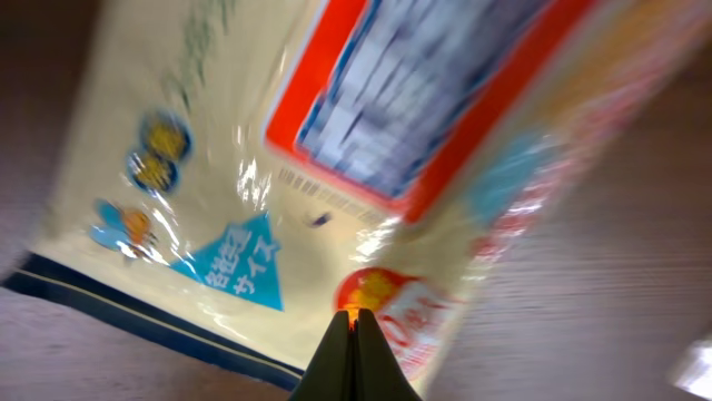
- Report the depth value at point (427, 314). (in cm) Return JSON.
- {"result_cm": 14.6}
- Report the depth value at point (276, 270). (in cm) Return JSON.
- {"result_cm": 12.9}
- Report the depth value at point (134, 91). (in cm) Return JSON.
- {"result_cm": 10.3}
